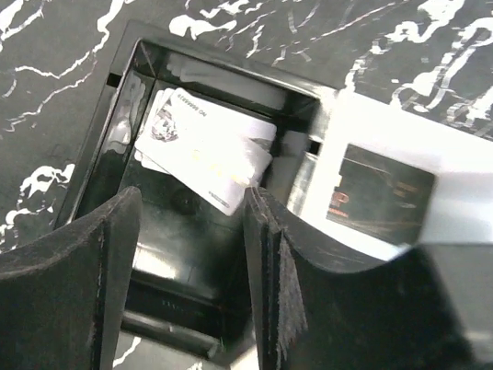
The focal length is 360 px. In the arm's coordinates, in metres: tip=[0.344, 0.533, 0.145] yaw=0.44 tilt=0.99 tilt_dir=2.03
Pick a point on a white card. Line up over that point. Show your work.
White card: pixel (215, 162)
Going straight down, the gripper lands at: (198, 192)
Offset right in the image ≈ 0.011 m
Offset up in the image ≈ 0.021 m
Image right, in the arm's axes = (cos(yaw), sin(yaw)) = (cos(0.44), sin(0.44)) = (0.905, 0.426)
Image up, in the arm's axes = (-sin(yaw), cos(yaw)) = (-0.426, 0.905)
Move = offset right · image right + offset up · image up = 0.011 · (0.905, 0.426) + 0.021 · (-0.426, 0.905) = (0.001, 0.024) m
Goal = tip + move = (0.344, 0.533) + (0.001, 0.024) = (0.345, 0.557) m
Length of the move = √(0.001² + 0.024²) = 0.024 m
Already lined up (within 0.02 m)? 0.024 ≥ 0.02, so no
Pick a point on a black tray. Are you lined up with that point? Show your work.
Black tray: pixel (189, 303)
Going straight down, the gripper lands at: (198, 192)
Offset right in the image ≈ -0.007 m
Offset up in the image ≈ -0.078 m
Image right, in the arm's axes = (cos(yaw), sin(yaw)) = (cos(0.44), sin(0.44)) = (0.905, 0.426)
Image up, in the arm's axes = (-sin(yaw), cos(yaw)) = (-0.426, 0.905)
Move = offset right · image right + offset up · image up = -0.007 · (0.905, 0.426) + (-0.078) · (-0.426, 0.905) = (0.027, -0.074) m
Goal = tip + move = (0.344, 0.533) + (0.027, -0.074) = (0.371, 0.459) m
Length of the move = √(0.027² + (-0.074)²) = 0.079 m
Lined up (within 0.02 m)? 0.079 ≥ 0.02, so no
